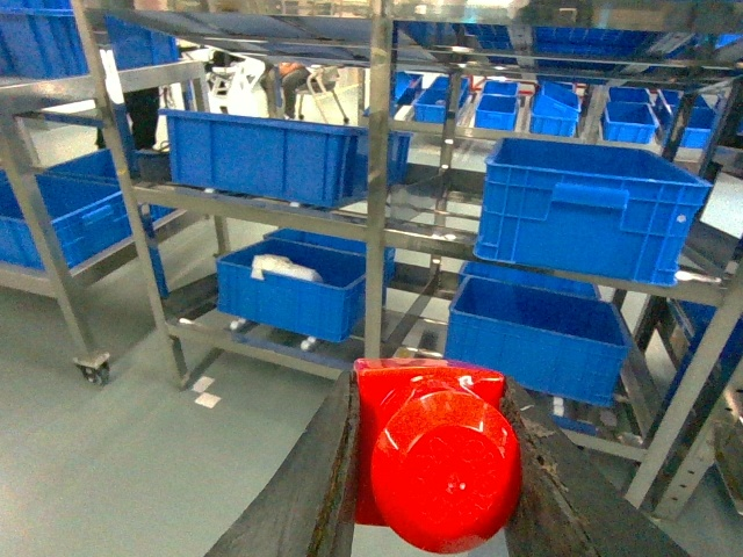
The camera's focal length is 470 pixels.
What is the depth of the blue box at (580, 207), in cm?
69.1
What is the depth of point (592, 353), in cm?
107.4
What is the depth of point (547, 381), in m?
1.144
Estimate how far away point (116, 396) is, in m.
1.472
